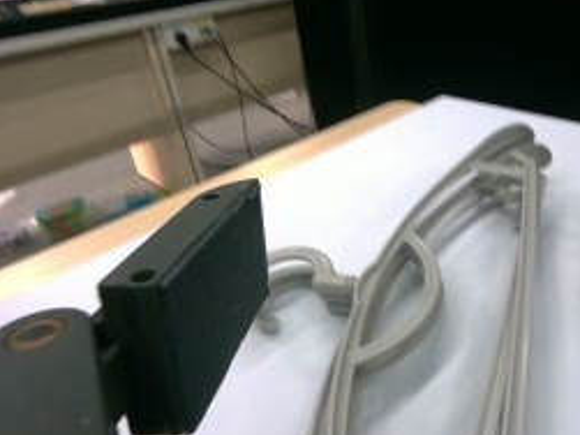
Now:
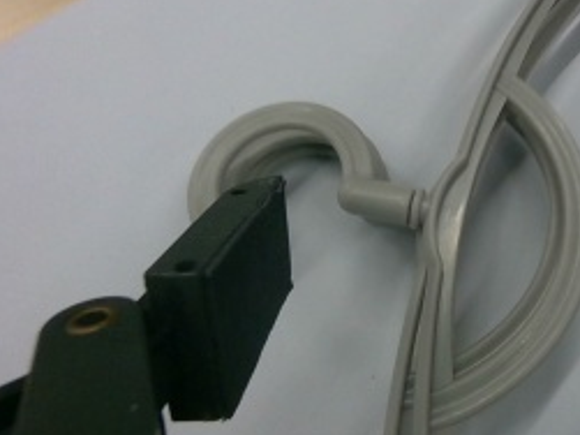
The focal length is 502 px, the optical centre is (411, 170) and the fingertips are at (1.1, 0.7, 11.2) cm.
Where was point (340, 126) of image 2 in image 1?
[314, 252]
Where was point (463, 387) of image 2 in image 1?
[367, 348]
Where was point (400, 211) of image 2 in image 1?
[341, 288]
